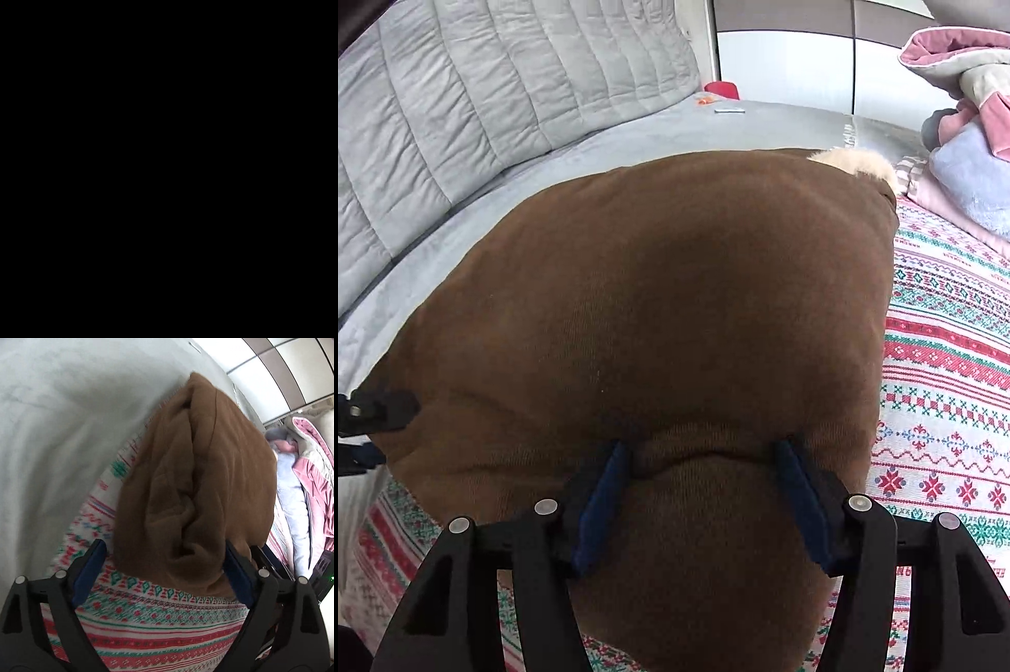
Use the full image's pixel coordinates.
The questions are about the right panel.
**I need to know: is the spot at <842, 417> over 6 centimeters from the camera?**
Yep

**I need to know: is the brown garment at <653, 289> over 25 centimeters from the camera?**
Nope

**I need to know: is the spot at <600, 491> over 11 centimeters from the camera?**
Nope

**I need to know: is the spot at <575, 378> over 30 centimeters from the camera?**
Nope

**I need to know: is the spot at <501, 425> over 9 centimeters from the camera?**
Yep

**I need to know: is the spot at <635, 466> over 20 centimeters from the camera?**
Nope

